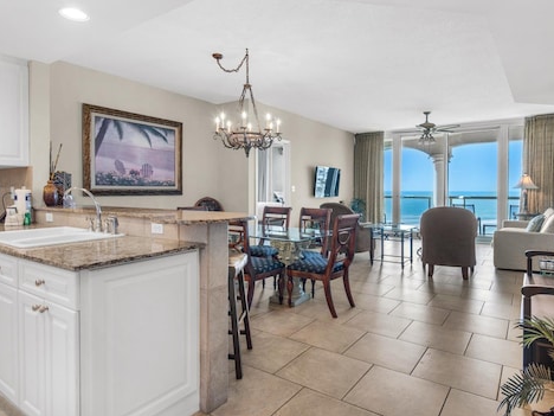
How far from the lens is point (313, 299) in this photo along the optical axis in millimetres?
3872

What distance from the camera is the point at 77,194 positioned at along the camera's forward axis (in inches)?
167

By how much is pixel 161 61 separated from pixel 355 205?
5850 mm

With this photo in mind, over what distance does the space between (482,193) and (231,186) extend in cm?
560

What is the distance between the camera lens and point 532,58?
2.55m

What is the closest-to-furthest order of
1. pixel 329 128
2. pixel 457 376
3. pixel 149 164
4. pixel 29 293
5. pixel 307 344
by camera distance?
1. pixel 29 293
2. pixel 457 376
3. pixel 307 344
4. pixel 149 164
5. pixel 329 128

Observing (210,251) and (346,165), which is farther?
(346,165)

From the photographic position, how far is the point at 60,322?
158 centimetres

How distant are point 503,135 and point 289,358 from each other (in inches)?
279

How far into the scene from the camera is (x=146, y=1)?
7.24 ft

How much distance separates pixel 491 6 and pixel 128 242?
2.38 metres

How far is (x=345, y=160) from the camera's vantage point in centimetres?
862

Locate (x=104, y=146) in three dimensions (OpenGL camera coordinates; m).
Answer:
(-2.04, 0.74, -4.46)

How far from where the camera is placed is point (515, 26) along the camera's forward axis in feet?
6.81

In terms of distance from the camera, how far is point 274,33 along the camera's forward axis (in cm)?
326

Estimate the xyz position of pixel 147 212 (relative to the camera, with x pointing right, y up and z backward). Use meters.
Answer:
(-0.87, -0.03, -2.53)

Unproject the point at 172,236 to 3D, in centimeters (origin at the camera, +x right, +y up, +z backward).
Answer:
(-58, -16, -208)

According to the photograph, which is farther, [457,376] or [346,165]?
[346,165]

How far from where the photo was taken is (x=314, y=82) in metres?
4.75

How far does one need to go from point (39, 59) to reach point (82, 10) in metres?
1.25

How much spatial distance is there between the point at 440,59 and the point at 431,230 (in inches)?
83.6

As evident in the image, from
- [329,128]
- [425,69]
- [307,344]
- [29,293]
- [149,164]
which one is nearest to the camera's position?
[29,293]

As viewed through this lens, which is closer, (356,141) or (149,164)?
(149,164)
